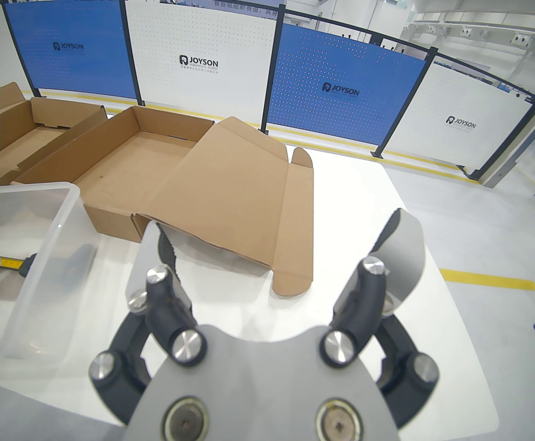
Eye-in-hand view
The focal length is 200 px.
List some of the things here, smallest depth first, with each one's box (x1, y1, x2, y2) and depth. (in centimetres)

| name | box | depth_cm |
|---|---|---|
| open cardboard box | [17, 106, 313, 295] | 36.7 |
| white partition panel | [126, 1, 276, 124] | 199.8 |
| blue partition panel | [268, 24, 424, 144] | 203.0 |
| white partition panel | [386, 63, 530, 169] | 204.4 |

